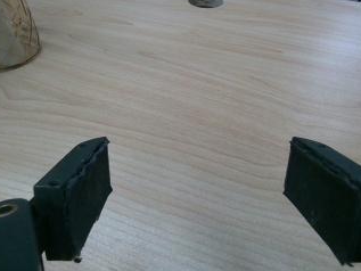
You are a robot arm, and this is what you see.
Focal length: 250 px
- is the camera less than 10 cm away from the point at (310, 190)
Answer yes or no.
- Yes
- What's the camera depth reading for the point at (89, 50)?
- Along the camera's viewing axis, the point at (89, 50) is 25.6 cm out.
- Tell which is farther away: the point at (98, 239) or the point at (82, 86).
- Between the point at (98, 239) and the point at (82, 86), the object deeper in the scene is the point at (82, 86).
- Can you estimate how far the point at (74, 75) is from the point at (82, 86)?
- The real-world distance between the point at (82, 86) and the point at (74, 75) is approximately 2.0 cm.
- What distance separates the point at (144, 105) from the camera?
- The point at (144, 105) sits 20.6 cm from the camera.
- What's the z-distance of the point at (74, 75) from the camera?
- The estimated depth of the point at (74, 75) from the camera is 22.9 cm.
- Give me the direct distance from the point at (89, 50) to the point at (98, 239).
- distance from the point at (89, 50) to the point at (98, 239) is roughly 19.6 cm
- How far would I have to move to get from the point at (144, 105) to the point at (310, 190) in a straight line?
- Measured point to point, the point at (144, 105) and the point at (310, 190) are 15.0 cm apart.
